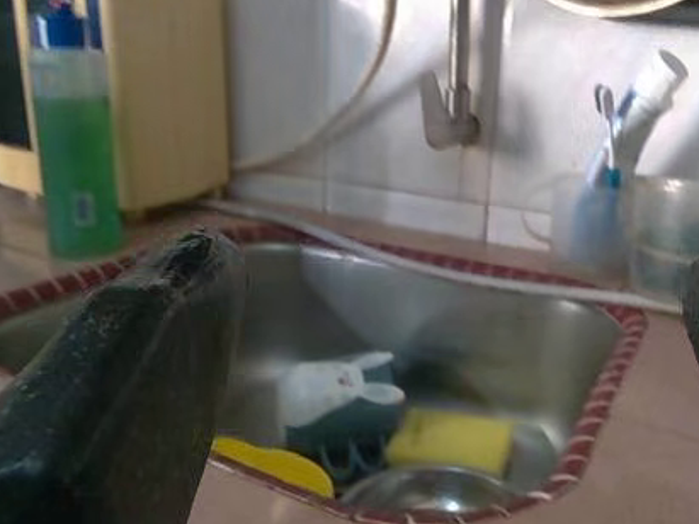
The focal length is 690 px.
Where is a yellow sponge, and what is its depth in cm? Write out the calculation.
Position in the image: (432, 438)
Edge pixels: (395, 435), (510, 448)
Apparent size = sqrt((510 - 395)**2 + (448 - 435)**2) = 116 px
True size ~ 9.8 cm
Distance from the camera = focal length * true size / apparent size = 690 * 9.8 / 116 = 58.3 cm
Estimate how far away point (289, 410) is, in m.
0.570
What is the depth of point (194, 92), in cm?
71.9
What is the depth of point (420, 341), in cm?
63.6
